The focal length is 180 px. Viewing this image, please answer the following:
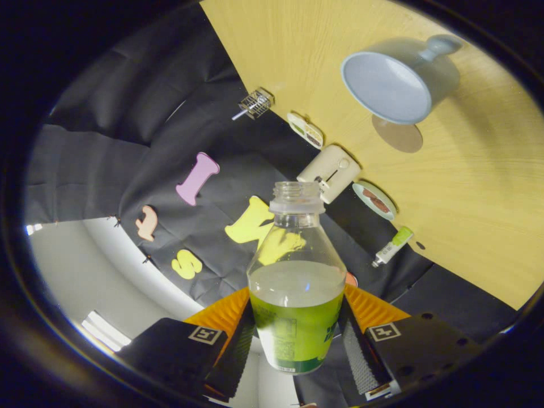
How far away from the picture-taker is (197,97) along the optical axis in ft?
2.46

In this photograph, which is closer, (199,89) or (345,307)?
(345,307)

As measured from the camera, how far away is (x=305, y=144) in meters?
0.72

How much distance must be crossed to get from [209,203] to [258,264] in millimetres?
767

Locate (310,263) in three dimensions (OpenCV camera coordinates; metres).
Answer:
(0.021, 0.038, 0.095)

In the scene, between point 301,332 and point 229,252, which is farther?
point 229,252

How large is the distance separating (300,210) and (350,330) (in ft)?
0.29

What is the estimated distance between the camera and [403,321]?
0.05m

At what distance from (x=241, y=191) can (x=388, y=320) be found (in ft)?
2.48

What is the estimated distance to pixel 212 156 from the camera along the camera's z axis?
78.3 centimetres

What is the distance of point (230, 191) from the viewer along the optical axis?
0.79 m

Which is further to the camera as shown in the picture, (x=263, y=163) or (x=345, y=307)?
(x=263, y=163)

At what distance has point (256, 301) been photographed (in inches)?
3.85

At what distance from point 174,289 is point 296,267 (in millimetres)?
1563

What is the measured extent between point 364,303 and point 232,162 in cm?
77.1

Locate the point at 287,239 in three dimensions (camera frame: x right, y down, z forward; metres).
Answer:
(0.009, 0.023, 0.102)

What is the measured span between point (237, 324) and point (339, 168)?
0.49 m

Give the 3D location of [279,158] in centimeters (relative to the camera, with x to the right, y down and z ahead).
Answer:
(2.7, -22.0, 74.9)

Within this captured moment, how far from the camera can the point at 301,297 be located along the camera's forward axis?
0.283ft

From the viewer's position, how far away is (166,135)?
809 millimetres

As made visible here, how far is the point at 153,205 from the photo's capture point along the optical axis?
2.867ft
